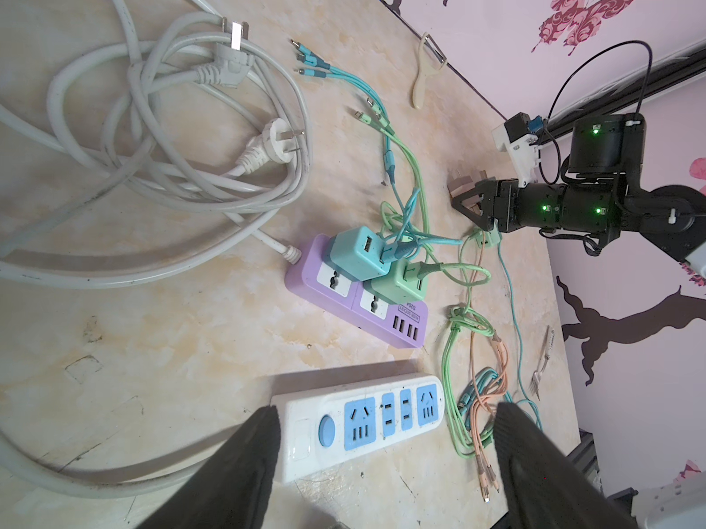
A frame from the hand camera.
Question: the purple strip at pixel <370, 295> less than 9.4 cm from the end effector fingertips
Answer: no

Question: The white strip at pixel <359, 424> — how far ahead of the fingertips along the approach axis?
Answer: 10.5 cm

Question: Looking at the image, how far left or right of the fingertips is the white strip at pixel <359, 424>?
Answer: left by 2.0 cm

